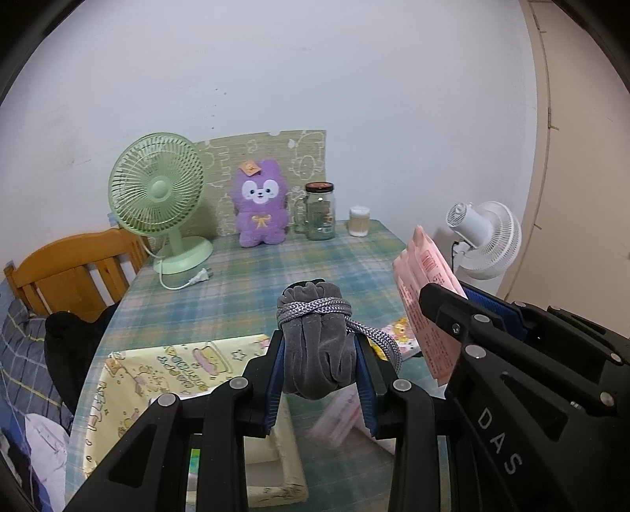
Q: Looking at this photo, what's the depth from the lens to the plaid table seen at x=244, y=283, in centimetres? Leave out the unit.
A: 47.1
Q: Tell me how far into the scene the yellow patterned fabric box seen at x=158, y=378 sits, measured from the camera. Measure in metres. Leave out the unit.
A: 0.215
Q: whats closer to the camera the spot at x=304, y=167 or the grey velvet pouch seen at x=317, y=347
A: grey velvet pouch seen at x=317, y=347
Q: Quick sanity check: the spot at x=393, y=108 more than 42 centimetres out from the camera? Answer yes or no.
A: Yes
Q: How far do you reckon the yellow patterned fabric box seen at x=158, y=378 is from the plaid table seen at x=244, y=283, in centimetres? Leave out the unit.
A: 27.7
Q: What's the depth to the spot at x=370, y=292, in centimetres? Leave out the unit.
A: 44.0
